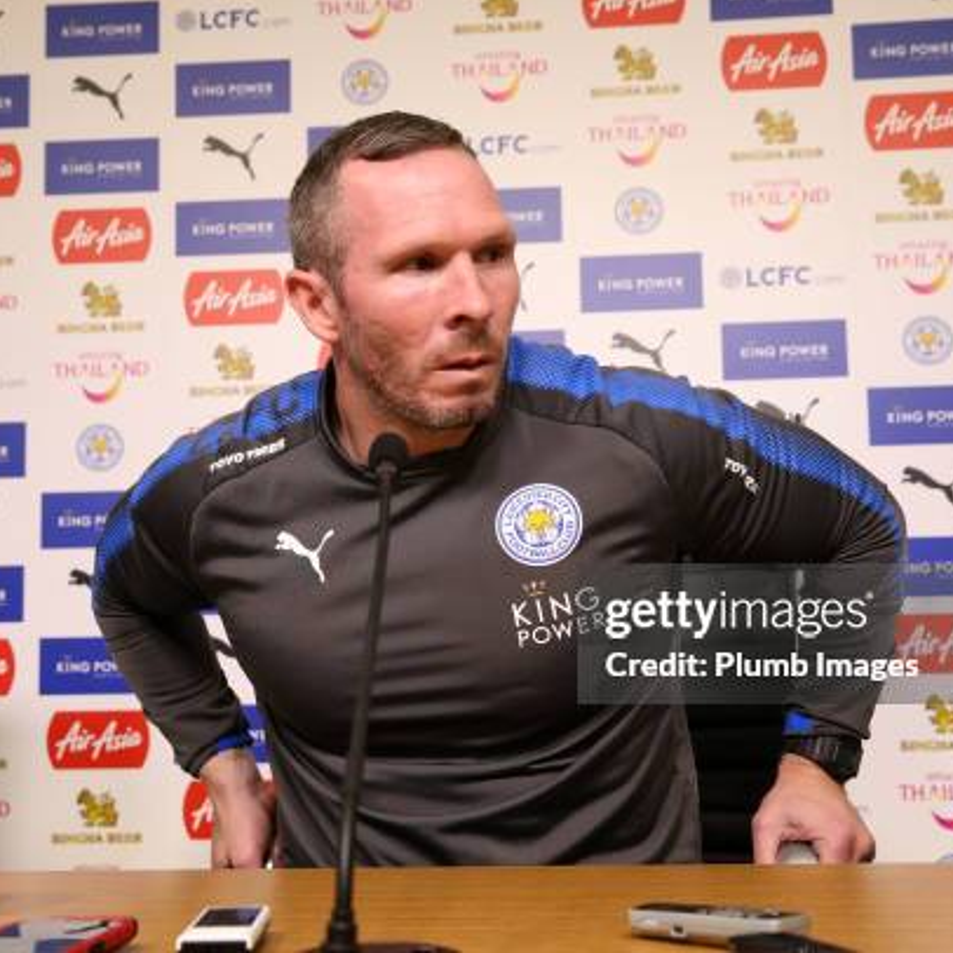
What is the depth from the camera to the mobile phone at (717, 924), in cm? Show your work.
Edge pixels: (627, 918), (806, 932)
True size parallel to the image plane ≈ 11.2 cm
Size in pixels = √((806 - 627)² + (932 - 918)²) = 180 px
Focal length ≈ 1260 px
Distance = focal length × true size / size in pixels = 1260 × 11.2 / 180 = 78.4 cm
